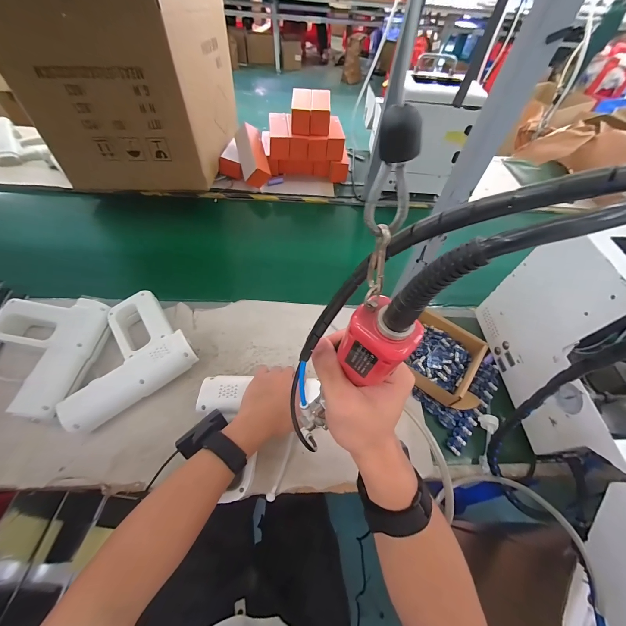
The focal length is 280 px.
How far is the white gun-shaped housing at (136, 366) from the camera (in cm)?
50.1
